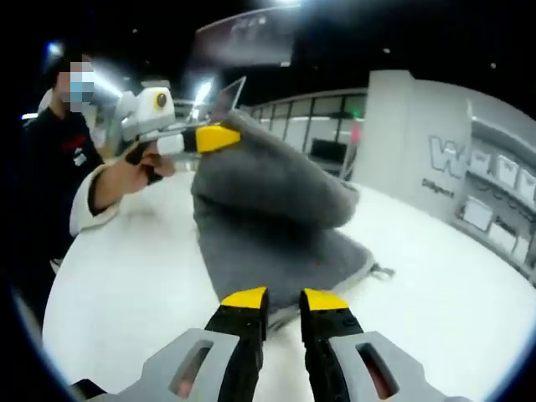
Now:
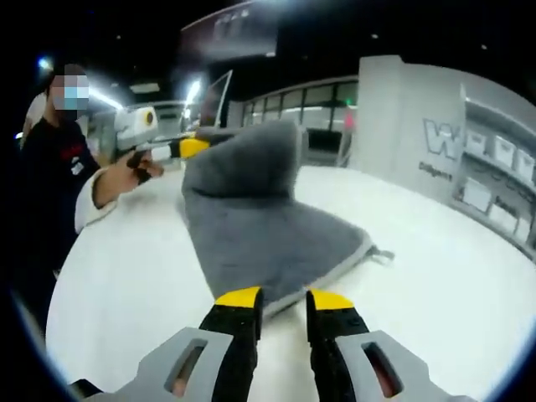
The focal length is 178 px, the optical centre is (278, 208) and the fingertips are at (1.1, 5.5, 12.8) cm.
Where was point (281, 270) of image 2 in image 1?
[287, 281]
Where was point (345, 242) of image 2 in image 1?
[349, 258]
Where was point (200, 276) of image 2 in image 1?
[206, 282]
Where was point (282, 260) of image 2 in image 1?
[288, 271]
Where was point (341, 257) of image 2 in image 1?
[345, 274]
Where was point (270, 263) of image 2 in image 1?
[276, 273]
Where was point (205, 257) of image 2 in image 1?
[213, 263]
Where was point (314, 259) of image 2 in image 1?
[319, 274]
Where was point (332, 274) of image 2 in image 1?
[336, 289]
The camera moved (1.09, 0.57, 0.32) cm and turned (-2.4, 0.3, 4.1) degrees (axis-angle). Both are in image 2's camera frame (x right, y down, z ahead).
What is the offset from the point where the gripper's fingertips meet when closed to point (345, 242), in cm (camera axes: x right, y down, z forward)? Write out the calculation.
Same point in image 1: (349, 258)
Lens distortion: small
With the camera's turn undone = (349, 258) rotated by (2.4, -0.3, -4.1) degrees = (350, 245)
Disparity in x = 350 − 345 = 5 px, too small to triangulate
Depth by eye ≈ 19.2 cm
Right of the camera ≈ 7.7 cm
Down from the camera ≈ 3.9 cm
Offset = (right, down, depth) − fingertips = (7.7, 3.9, 19.2) − (1.1, 5.5, 12.8) = (6.6, -1.6, 6.4) cm
Between the fingers? no
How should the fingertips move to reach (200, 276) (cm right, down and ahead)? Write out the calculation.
Same point in image 1: (206, 282)
Lens distortion: too large to triangulate
Depth by eye ≈ 15.1 cm
Right of the camera ≈ -7.5 cm
Down from the camera ≈ 6.6 cm
Offset = (right, down, depth) − fingertips = (-7.5, 6.6, 15.1) − (1.1, 5.5, 12.8) = (-8.6, 1.1, 2.3) cm
Between the fingers? no
